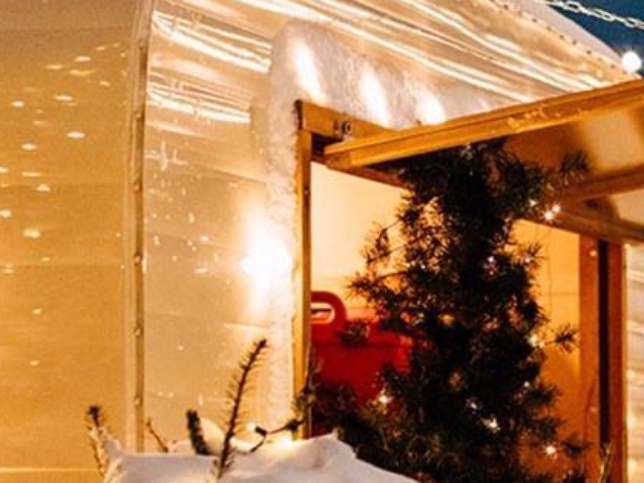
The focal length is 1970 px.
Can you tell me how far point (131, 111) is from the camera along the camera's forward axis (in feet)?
20.6

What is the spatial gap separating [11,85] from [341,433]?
5.52ft

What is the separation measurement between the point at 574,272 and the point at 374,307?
2208 mm

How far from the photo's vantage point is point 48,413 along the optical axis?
247 inches

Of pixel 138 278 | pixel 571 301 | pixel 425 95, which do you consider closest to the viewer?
pixel 138 278

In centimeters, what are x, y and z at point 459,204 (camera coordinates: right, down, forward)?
(49, -13, 714)

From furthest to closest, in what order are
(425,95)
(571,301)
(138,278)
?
(571,301), (425,95), (138,278)

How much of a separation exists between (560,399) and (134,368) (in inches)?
133

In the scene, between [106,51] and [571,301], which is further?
[571,301]

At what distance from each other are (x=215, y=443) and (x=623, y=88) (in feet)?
9.41

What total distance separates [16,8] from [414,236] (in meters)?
1.63

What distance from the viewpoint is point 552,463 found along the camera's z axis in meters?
8.48

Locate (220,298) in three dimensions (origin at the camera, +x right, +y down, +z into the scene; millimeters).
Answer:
(-323, 185, 6579)

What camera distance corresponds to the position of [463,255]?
7.10m

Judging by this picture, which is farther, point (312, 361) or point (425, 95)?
point (425, 95)

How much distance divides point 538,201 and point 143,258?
170 centimetres

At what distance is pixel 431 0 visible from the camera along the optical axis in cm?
791

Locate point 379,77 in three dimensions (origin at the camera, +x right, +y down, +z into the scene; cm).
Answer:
(22, -62, 751)

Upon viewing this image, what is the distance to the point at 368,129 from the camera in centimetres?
730

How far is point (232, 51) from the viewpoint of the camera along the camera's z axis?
669 centimetres

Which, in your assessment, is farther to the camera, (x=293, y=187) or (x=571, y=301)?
(x=571, y=301)

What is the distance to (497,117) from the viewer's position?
656cm

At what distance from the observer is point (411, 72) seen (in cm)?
779
